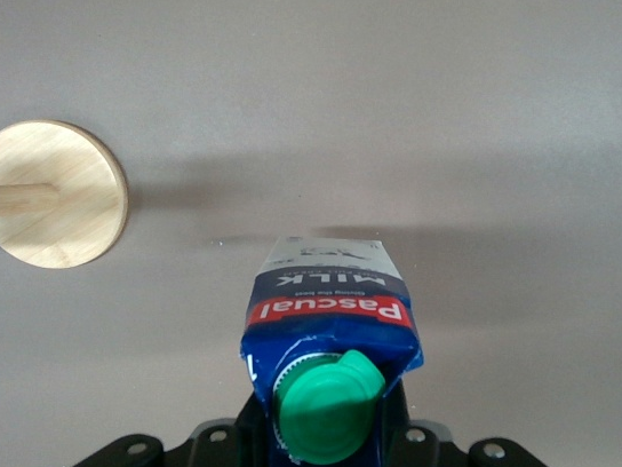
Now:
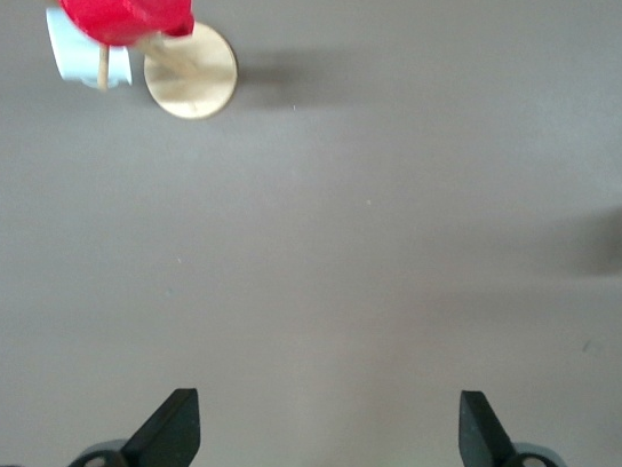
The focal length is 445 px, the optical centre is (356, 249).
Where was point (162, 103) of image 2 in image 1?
[9, 248]
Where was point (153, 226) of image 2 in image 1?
[15, 426]
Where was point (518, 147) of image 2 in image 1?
[566, 285]
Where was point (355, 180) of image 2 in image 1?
hidden
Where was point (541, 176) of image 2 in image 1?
[600, 325]
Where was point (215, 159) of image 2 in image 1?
[104, 325]
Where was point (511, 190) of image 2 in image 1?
[557, 347]
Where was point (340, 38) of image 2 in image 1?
[287, 134]
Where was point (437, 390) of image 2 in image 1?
out of view
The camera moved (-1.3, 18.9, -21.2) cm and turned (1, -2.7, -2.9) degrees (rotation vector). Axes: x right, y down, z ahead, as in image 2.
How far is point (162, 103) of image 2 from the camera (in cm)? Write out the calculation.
In image 1: (9, 248)
Lens distortion: small
Without the rotation = (9, 248) rotated by (-1, 2.7, 2.9) degrees = (42, 239)
Disparity in y = 239 - 103 = 136 px
Pixels from centre = 239 - 249 = -10 px
Depth = (focal length * move down - pixels from centre * move ahead) / disparity = (445 * 18.9 - (-10) * (-21.2)) / 136 = (8410.5 - 212) / 136 = 8198.5 / 136 = 60.3 cm
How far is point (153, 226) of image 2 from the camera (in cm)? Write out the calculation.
In image 1: (15, 426)
Lens distortion: small
Without the rotation = (15, 426) rotated by (-1, 2.7, 2.9) degrees = (37, 412)
Disparity in y = 412 - 226 = 186 px
Pixels from centre = 412 - 249 = 163 px
Depth = (focal length * move down - pixels from centre * move ahead) / disparity = (445 * 18.9 - 163 * (-21.2)) / 186 = (8410.5 - (-3455.6)) / 186 = 11866.1 / 186 = 63.8 cm
